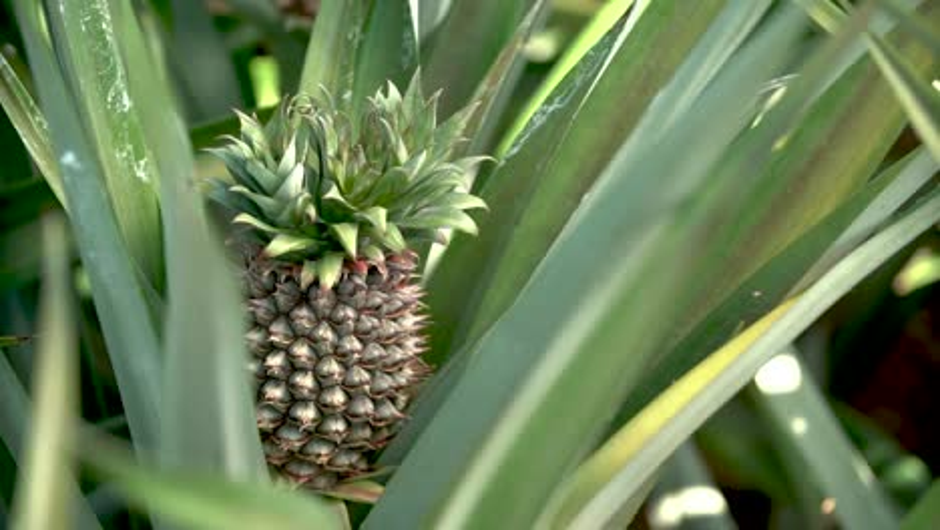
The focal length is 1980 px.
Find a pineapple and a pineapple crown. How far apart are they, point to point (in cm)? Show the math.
Pineapple: pixel (340, 266), depth ~ 120.1 cm
Pineapple crown: pixel (348, 179), depth ~ 122.0 cm
Gap across the image ~ 5.3 cm
Depth gap = 122.0 - 120.1 = 1.9 cm
Straight-line distance = sqrt(gap across the image**2 + depth gap**2) = sqrt(5.3**2 + 1.9**2) = 5.6 cm
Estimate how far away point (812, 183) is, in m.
1.282
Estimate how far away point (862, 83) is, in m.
1.285
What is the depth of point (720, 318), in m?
1.224
